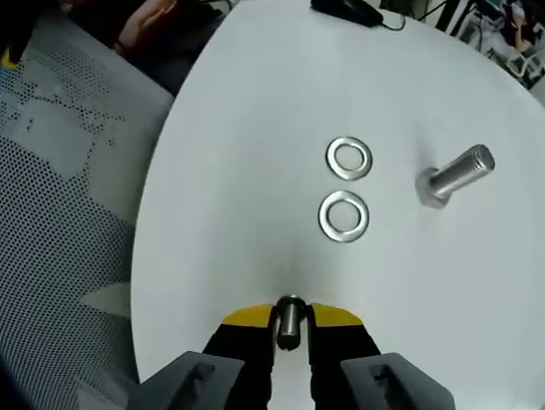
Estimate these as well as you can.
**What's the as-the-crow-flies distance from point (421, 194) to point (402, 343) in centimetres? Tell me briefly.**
Looks like 11.9 cm.

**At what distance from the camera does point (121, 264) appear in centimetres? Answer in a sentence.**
The camera is 15.9 cm from point (121, 264).

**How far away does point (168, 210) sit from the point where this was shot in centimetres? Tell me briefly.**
Roughly 15.6 cm from the viewpoint.

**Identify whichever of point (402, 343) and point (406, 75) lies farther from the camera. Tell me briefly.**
Probably point (406, 75).

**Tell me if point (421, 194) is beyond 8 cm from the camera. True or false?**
true

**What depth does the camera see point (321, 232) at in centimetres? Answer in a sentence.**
Its depth is about 13.9 cm.

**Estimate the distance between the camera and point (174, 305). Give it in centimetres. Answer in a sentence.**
It's 13.7 cm away.

